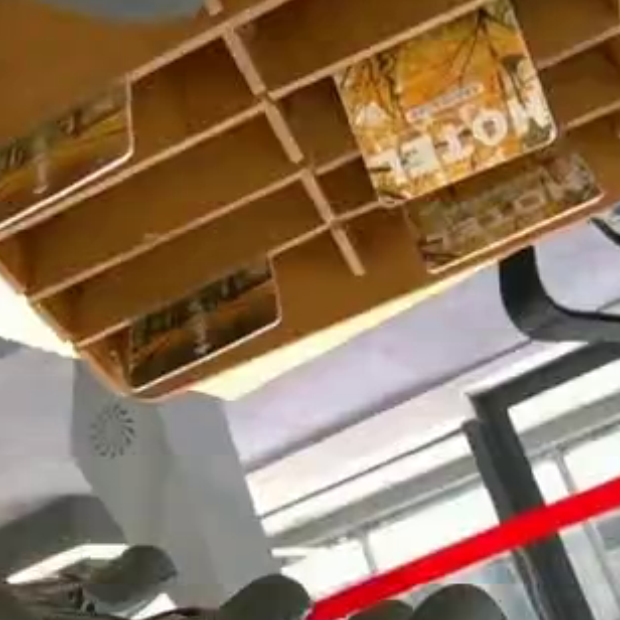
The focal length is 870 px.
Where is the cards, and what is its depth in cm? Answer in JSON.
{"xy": [443, 99], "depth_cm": 25.3}
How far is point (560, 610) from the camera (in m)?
3.12
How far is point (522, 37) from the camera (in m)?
0.25
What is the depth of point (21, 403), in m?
2.36
